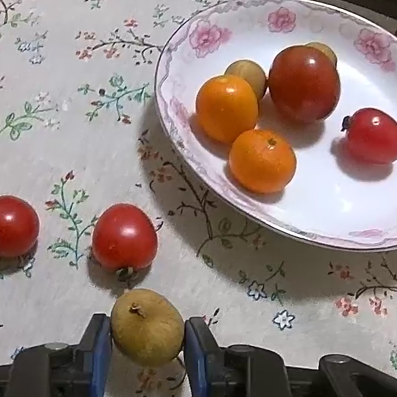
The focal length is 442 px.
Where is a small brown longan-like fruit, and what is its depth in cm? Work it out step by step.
Pixel: (148, 327)
Edges: (125, 356), (167, 300)
Apparent span = √((167 − 125)² + (356 − 300)²) = 70 px
Real span ≈ 2.2 cm
Distance = focal length × real span ÷ apparent span = 442 × 2.2 ÷ 70 = 13.9 cm
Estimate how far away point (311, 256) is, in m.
0.199
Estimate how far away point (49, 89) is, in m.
0.255
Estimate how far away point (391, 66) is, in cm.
24.0
